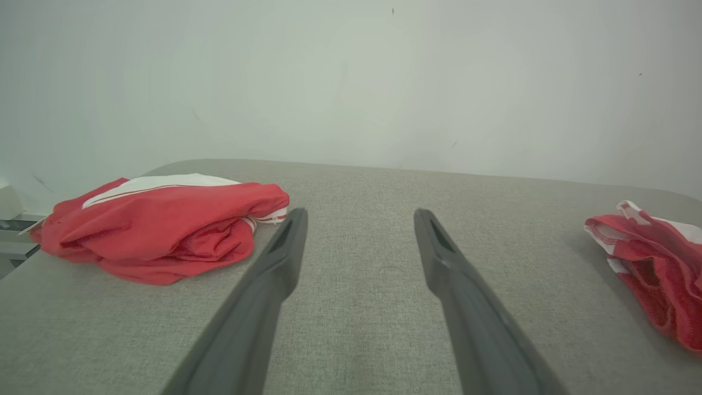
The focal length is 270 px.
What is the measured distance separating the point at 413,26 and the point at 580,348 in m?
0.53

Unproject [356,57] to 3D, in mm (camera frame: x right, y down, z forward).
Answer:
(13, -259, 516)

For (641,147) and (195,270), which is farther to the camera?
(641,147)

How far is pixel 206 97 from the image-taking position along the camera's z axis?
546 mm

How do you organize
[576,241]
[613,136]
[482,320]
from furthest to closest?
1. [613,136]
2. [576,241]
3. [482,320]

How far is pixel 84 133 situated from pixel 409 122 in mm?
734

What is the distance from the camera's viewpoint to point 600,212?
35.7cm

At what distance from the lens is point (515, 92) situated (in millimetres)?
553

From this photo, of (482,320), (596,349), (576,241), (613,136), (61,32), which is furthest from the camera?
(613,136)

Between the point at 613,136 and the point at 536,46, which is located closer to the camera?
the point at 536,46

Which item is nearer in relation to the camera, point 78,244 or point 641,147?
point 78,244

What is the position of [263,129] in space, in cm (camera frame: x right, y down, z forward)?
(-18.9, -13.4, 57.9)

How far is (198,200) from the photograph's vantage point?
22.6 centimetres

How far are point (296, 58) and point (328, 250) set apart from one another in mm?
419

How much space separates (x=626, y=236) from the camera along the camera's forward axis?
228 millimetres

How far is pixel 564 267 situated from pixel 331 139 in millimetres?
463

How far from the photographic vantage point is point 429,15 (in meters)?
0.48

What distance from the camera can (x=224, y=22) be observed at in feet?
1.59

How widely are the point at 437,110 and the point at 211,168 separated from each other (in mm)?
454

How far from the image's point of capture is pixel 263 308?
0.07m

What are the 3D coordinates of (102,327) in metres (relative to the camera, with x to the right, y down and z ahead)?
(-0.177, 0.098, 0.180)

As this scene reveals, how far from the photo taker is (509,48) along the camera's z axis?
20.17 inches

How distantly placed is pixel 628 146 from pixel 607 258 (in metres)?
0.57
